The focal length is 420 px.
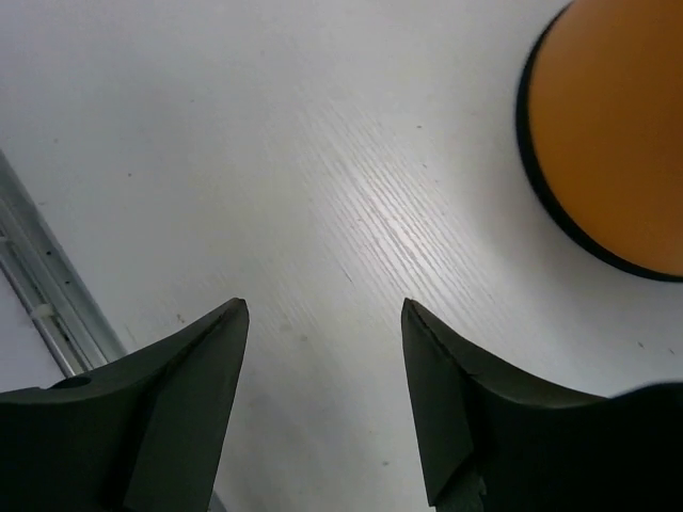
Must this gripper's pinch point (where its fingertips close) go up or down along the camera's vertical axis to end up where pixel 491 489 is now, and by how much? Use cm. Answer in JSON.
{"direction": "down", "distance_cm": 2.1}

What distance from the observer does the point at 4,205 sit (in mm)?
294

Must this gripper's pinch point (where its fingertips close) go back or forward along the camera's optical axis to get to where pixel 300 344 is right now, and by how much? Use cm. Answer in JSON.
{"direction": "forward", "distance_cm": 13.7}

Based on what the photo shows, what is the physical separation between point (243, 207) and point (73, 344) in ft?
0.495

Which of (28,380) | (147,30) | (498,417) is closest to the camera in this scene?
(498,417)

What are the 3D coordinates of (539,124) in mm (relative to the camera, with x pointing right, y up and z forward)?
(132, 92, 277)

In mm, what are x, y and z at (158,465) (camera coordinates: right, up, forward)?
(-34, -38, 77)

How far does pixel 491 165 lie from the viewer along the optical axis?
0.976ft

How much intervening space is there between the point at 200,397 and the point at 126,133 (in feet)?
0.868

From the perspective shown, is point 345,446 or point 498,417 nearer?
point 498,417

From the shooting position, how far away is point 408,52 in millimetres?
304

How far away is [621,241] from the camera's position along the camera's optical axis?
0.261m

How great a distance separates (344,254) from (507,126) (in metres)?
0.150

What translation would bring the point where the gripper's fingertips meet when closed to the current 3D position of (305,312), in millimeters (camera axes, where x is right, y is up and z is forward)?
(-19, -18, 139)

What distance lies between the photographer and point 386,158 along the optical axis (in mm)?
298

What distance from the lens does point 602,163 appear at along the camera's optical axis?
23.0cm

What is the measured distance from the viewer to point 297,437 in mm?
281

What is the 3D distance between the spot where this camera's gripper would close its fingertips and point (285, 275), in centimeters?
14.5

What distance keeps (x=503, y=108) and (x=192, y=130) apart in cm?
22.5

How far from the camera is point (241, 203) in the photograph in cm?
29.5

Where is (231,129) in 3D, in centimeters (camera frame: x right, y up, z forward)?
(-8.0, 9.5, 29.9)

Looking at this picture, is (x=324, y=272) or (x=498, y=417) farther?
(x=324, y=272)

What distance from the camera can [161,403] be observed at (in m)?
0.078

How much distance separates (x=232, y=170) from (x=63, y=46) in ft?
0.518

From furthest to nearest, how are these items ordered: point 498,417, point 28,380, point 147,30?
point 147,30
point 28,380
point 498,417
